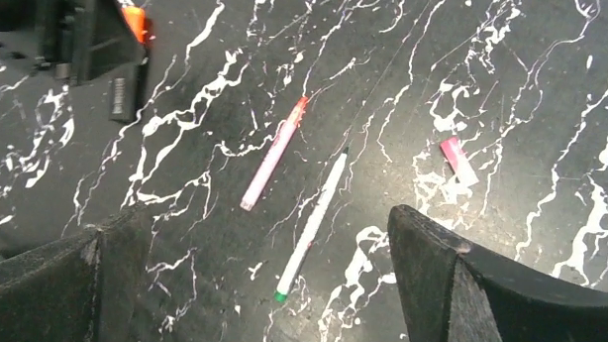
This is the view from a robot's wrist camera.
Prompt: Sweeping your gaze up the frame from its lower edge, which would you notice first, the white pen at (315, 220) or the pink pen at (288, 128)?
Response: The white pen.

Prompt: If the photo is cropped starting at the lower edge, would the pink pen at (288, 128) be removed before the white pen at (315, 220)?
Response: No.

